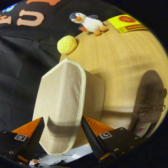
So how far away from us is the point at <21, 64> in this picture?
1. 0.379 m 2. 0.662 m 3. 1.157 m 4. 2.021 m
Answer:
2
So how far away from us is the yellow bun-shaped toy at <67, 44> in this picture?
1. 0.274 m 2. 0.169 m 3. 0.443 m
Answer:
3
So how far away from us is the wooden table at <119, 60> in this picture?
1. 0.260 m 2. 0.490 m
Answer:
1
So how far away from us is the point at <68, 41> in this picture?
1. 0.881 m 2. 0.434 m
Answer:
2
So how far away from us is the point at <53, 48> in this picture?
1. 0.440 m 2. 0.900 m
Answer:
2
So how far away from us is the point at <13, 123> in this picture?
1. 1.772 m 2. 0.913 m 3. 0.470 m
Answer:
3
